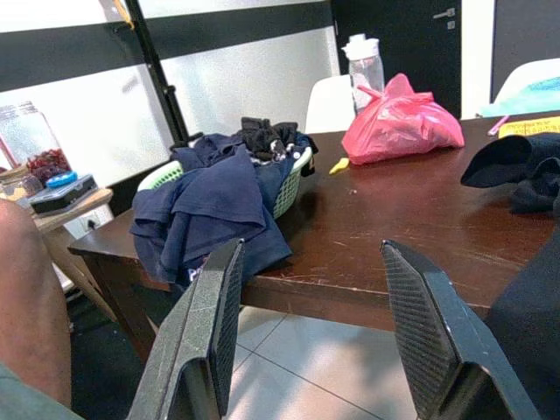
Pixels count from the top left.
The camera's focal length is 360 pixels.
**Question:** From where the camera stands, is the surface at (455, 188) or the surface at (291, 263) closer? Tell me briefly.
**Answer:** The surface at (291, 263) sits closer.

**Question:** How much farther from the viewer is the surface at (199, 179) than the surface at (150, 388)? Tell me briefly.
**Answer:** Roughly 406 mm farther from the camera.

**Question:** Estimate, in the real 3D scene, the distance from the surface at (212, 201) to the surface at (403, 293). Tell me briefly.
**Answer:** roughly 374 mm

**Question:** the surface at (337, 223) or the surface at (212, 201) nearer to camera
Tell me briefly.
**Answer:** The surface at (212, 201) is in front.

**Question:** What is the distance between the camera and the surface at (403, 293)? Tell me briefly.
**Answer:** It's 96 mm away.

